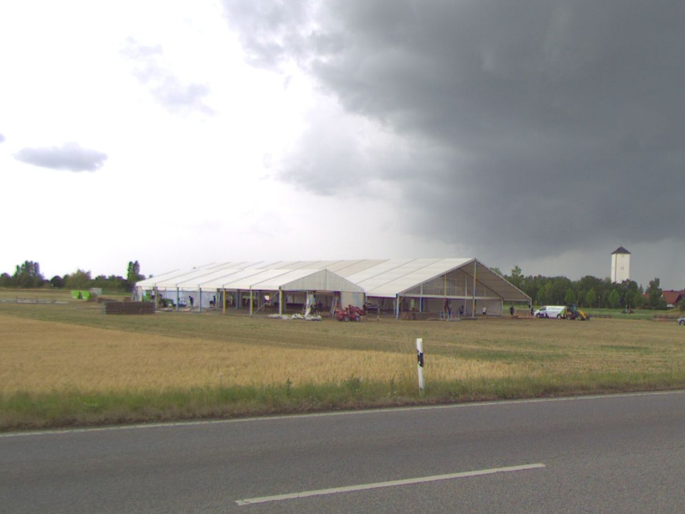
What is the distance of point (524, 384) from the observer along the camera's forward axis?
1150 centimetres

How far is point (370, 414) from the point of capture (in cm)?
875

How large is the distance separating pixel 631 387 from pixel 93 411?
950 centimetres

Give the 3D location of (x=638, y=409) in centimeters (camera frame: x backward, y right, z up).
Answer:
(-914, 454, -224)

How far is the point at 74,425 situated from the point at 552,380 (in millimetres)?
8174

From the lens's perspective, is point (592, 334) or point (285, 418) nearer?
point (285, 418)

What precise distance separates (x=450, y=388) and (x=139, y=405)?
4.99 meters

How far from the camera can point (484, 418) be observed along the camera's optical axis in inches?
333

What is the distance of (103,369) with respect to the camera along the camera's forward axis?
565 inches

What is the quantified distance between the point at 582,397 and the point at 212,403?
242 inches

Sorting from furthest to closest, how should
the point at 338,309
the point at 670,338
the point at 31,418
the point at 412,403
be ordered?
the point at 338,309, the point at 670,338, the point at 412,403, the point at 31,418

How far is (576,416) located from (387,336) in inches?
1178

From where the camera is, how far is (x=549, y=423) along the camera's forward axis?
8028mm

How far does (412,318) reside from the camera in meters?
63.3

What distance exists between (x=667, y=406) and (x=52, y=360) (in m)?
13.7

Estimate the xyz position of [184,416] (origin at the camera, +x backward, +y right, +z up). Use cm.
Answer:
(-872, -208, -206)

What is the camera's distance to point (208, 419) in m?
8.47

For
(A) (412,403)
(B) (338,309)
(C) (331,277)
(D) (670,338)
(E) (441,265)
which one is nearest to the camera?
(A) (412,403)

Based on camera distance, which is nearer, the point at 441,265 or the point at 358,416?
the point at 358,416

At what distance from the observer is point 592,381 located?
1221 cm

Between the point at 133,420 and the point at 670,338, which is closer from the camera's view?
the point at 133,420

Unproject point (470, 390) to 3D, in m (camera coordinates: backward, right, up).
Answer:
(-10.80, 2.23, -2.24)

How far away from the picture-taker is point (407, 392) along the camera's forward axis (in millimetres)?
10560
